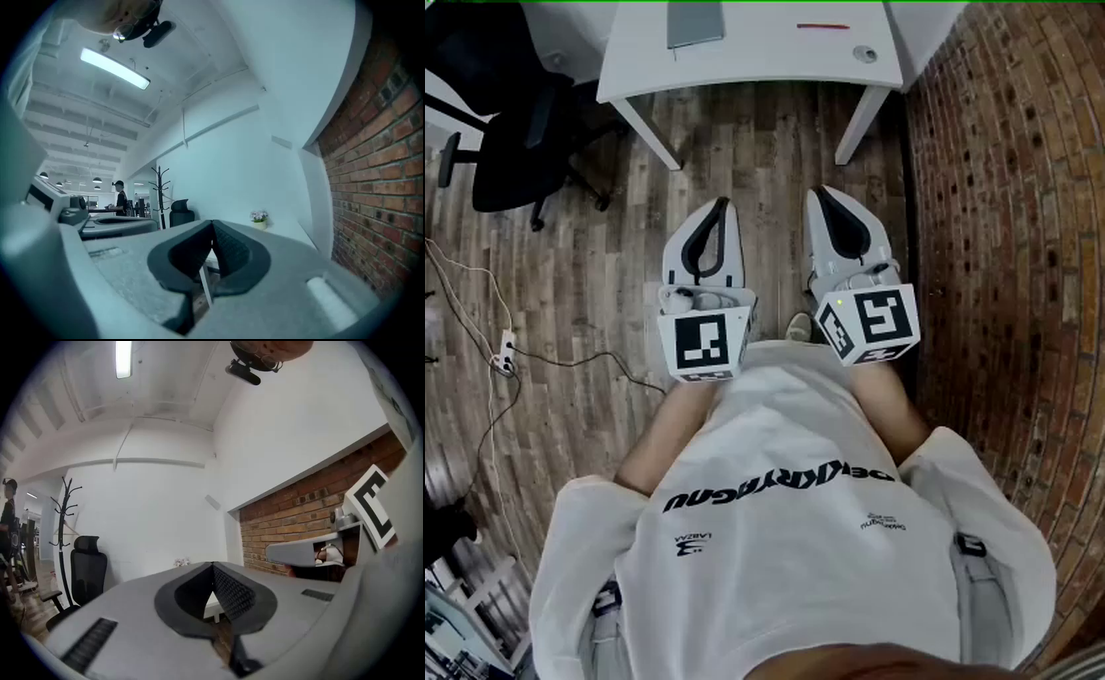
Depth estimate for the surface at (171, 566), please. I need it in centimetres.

99.3

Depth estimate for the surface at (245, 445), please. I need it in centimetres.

89.2

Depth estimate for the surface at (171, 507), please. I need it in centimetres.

118.6

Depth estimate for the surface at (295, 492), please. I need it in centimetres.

60.1

